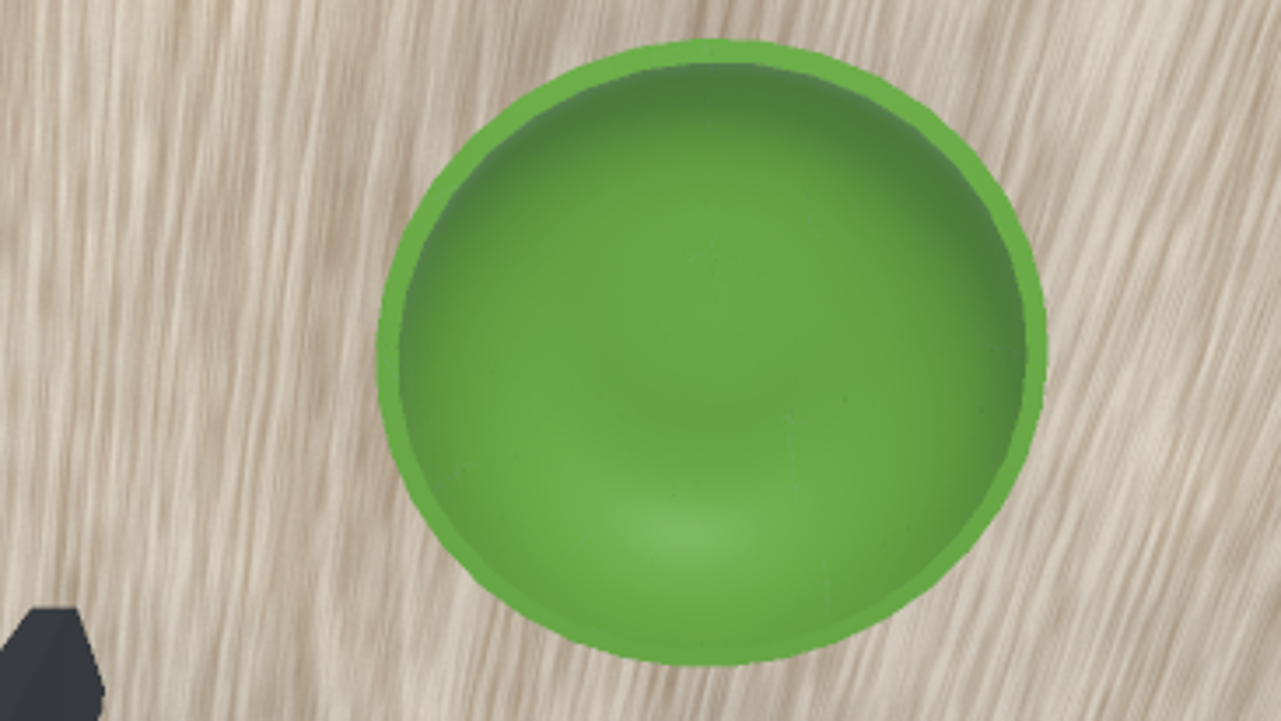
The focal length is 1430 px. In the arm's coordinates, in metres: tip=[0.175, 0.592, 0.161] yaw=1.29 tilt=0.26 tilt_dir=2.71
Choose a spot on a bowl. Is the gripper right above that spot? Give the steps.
Bowl: pixel (712, 351)
Spot straight below the gripper: (672, 250)
Offset right in the image: about 0.007 m
Offset up in the image: about -0.016 m
Image right, in the arm's axes = (cos(yaw), sin(yaw)) = (cos(1.29), sin(1.29)) = (0.277, 0.961)
Image up, in the arm's axes = (-sin(yaw), cos(yaw)) = (-0.961, 0.277)
Move = offset right * image right + offset up * image up = 0.007 * (0.277, 0.961) + (-0.016) * (-0.961, 0.277) = (0.017, 0.002) m
Goal = tip + move = (0.175, 0.592) + (0.017, 0.002) = (0.192, 0.594) m
Distance to move = sqrt(0.017^2 + 0.002^2) = 0.017 m
Lined up (within 0.02 m)? 0.017 < 0.02, so yes
